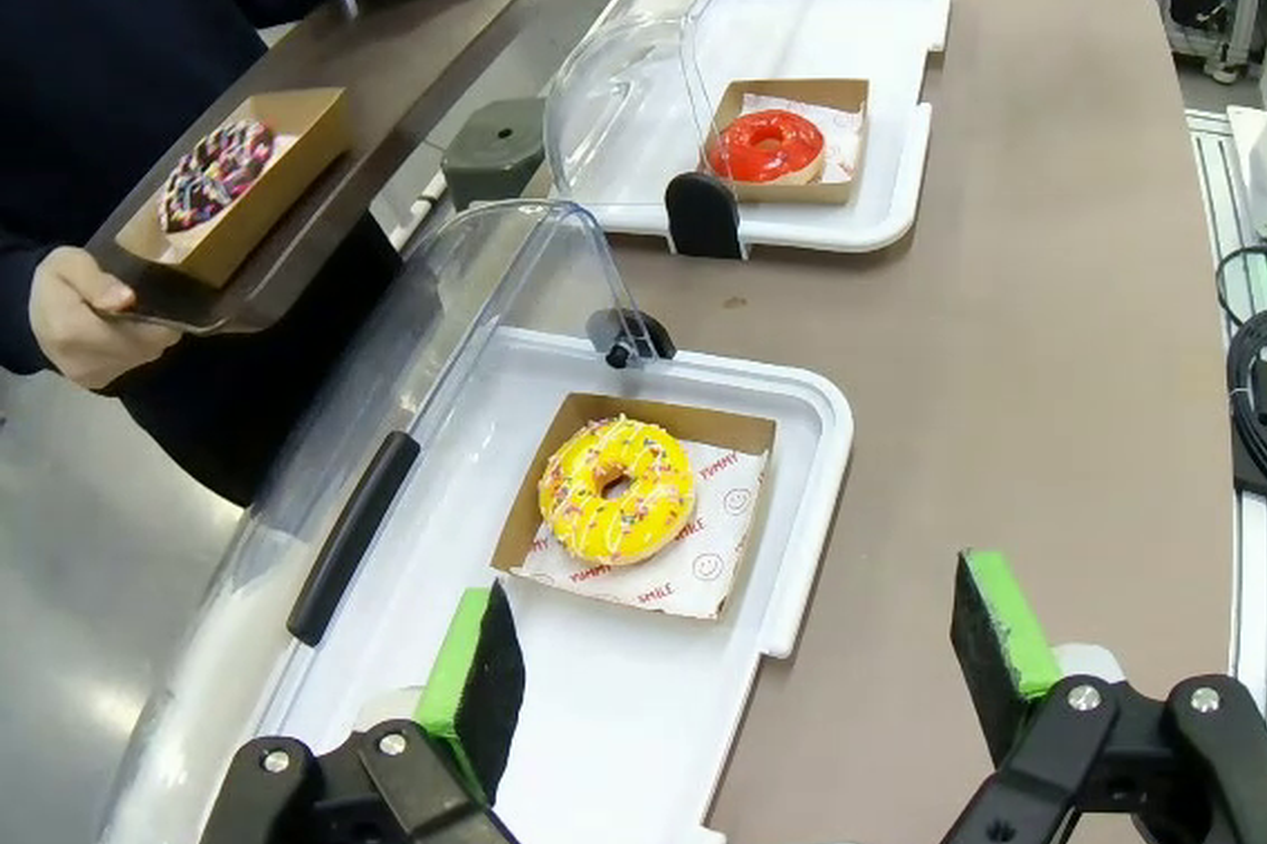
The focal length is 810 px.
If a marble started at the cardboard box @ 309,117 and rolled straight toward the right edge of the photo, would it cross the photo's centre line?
yes
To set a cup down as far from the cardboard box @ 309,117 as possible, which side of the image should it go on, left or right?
right
